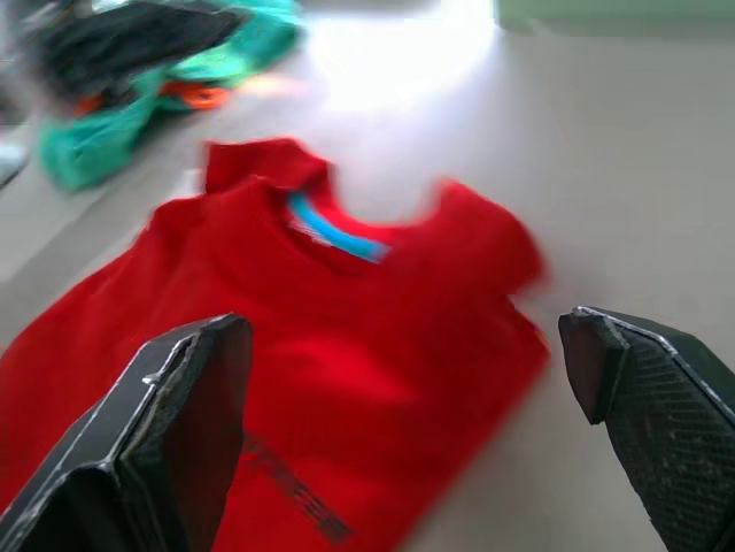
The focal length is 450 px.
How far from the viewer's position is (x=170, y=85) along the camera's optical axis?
35.1cm

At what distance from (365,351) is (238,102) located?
0.886 ft

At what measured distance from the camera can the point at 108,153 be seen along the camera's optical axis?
1.055 feet

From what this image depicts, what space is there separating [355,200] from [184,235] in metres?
0.09

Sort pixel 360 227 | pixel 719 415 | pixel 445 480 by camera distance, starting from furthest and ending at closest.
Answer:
pixel 360 227
pixel 445 480
pixel 719 415

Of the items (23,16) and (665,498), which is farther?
(23,16)

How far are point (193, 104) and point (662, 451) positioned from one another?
1.231 feet

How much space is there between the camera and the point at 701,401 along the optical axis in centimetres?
6.1

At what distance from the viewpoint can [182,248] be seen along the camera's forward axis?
0.22 metres

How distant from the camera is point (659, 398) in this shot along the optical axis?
0.229 ft

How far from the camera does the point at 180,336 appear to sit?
3.01 inches

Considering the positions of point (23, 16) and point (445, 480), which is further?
point (23, 16)

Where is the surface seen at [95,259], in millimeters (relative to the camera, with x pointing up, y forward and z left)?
(8, 266, 163)

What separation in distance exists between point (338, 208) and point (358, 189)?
0.054 ft

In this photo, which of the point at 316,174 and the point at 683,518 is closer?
the point at 683,518

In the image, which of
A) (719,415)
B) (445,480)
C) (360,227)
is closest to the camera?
(719,415)

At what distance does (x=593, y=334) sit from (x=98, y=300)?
0.753 ft

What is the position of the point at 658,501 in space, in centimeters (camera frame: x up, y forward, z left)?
(-3.6, 7.0, -4.6)

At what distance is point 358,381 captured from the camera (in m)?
0.15

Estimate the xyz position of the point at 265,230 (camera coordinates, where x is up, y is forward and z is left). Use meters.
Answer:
(0.019, 0.206, 0.047)

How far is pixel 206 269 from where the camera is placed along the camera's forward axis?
0.684ft

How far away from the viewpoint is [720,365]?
67 millimetres

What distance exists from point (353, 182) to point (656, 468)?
192 millimetres
